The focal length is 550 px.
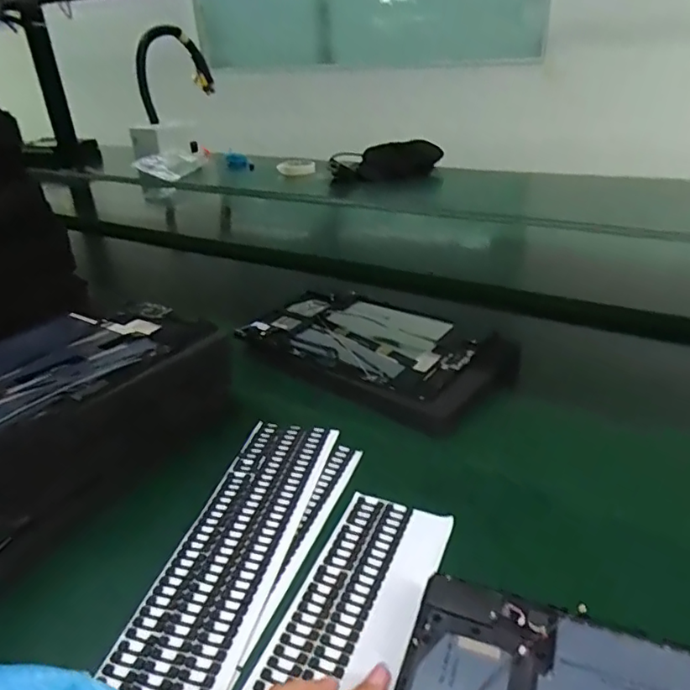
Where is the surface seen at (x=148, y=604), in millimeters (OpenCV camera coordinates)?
(-115, 153, 325)

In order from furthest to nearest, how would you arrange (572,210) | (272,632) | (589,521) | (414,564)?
1. (572,210)
2. (589,521)
3. (414,564)
4. (272,632)

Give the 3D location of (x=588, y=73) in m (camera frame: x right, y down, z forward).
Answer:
(0.961, -1.074, 2.191)

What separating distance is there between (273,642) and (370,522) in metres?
0.10

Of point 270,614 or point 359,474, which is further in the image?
point 359,474

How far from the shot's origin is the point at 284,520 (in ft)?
1.24

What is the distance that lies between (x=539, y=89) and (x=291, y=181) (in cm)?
150.9

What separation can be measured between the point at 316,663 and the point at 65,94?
1.75 metres

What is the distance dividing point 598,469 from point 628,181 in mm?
1182

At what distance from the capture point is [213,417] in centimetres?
46.3

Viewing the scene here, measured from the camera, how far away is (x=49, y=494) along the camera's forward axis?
360 mm

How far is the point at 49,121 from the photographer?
1587mm

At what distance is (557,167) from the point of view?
8.438ft

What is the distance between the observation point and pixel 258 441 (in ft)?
1.49

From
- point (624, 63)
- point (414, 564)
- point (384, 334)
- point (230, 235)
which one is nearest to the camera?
point (414, 564)

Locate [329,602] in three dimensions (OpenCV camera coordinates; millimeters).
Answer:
(-9, 151, 326)

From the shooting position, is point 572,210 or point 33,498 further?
point 572,210

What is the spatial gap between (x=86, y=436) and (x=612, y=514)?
36.7 cm

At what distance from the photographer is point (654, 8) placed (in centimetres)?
202.4

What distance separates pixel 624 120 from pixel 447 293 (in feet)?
5.79

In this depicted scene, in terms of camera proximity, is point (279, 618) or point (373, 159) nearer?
point (279, 618)

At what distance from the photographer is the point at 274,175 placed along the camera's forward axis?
1546 millimetres

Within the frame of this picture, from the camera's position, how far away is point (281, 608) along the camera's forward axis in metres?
0.32
